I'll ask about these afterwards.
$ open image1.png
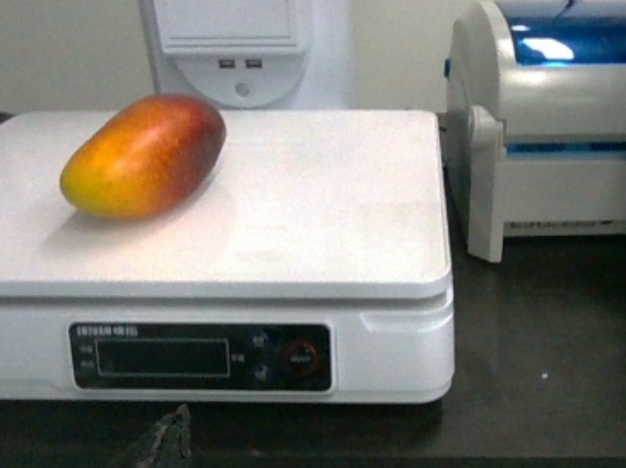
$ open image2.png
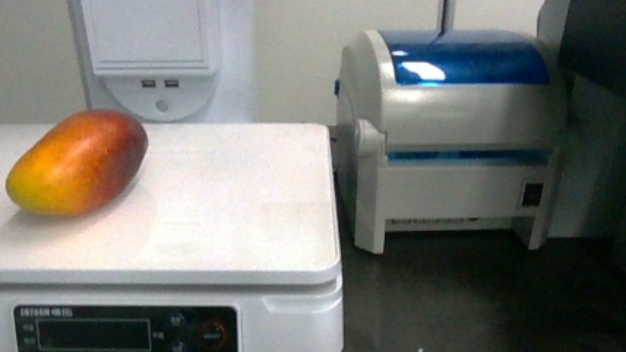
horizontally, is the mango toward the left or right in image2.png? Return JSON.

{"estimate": "left"}

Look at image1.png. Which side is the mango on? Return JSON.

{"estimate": "left"}

